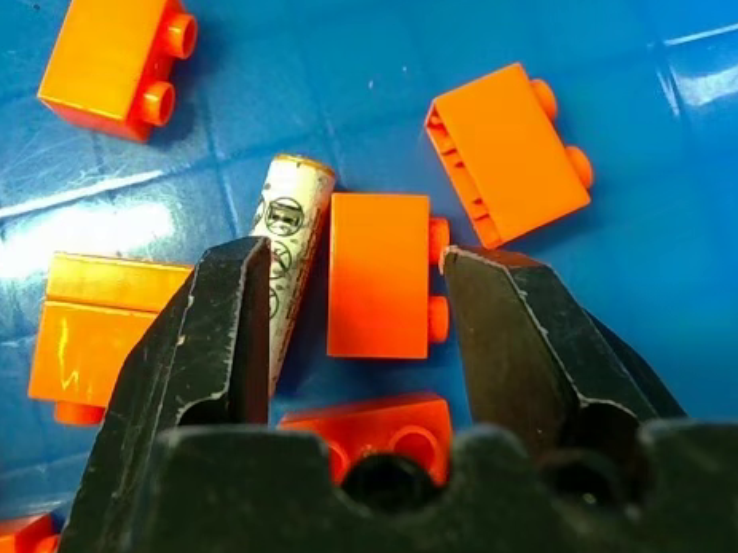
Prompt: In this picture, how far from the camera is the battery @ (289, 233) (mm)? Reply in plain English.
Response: The battery @ (289, 233) appears at a camera distance of 115 mm.

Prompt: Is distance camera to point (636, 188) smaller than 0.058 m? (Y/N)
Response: N

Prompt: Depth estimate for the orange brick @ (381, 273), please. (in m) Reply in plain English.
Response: The z-distance from the camera to the orange brick @ (381, 273) is 0.115 m.

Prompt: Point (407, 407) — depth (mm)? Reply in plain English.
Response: The distance from the camera to point (407, 407) is 113 mm.

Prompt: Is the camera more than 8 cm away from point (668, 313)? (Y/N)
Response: Y

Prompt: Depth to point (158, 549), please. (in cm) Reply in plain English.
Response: In camera coordinates, point (158, 549) has a depth of 5.0 cm.

